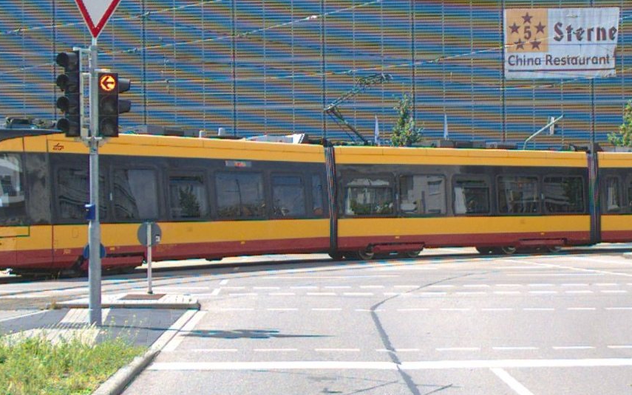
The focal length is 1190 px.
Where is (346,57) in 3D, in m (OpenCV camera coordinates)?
(1.83, -7.96, 71.60)

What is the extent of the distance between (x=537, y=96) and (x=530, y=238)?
32918mm

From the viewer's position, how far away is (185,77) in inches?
2827

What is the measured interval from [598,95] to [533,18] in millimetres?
5903

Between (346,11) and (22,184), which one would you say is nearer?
(22,184)

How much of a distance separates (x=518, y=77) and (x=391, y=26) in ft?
26.8

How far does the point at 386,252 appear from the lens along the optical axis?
36.8 m

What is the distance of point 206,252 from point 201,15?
42381 millimetres

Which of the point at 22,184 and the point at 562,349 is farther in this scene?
the point at 22,184

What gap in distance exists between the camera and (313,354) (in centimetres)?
1300

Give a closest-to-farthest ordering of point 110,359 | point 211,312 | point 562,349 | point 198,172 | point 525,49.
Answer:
point 110,359 < point 562,349 < point 211,312 < point 198,172 < point 525,49

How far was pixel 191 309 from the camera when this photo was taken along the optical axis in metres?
18.4

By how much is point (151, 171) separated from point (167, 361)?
711 inches

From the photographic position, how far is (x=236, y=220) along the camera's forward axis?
32.2 metres

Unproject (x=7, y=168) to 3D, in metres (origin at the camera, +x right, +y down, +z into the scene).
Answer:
(-6.92, -0.61, 27.04)

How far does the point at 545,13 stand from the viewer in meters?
71.3

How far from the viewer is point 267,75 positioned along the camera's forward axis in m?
71.7

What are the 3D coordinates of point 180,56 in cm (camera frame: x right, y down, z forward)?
(-807, -807, 7193)

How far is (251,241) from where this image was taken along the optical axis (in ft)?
107

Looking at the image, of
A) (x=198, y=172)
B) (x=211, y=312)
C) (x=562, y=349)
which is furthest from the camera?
(x=198, y=172)

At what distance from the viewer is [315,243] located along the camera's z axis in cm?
3494

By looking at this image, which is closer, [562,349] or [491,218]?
[562,349]

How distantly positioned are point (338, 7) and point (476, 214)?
115 feet
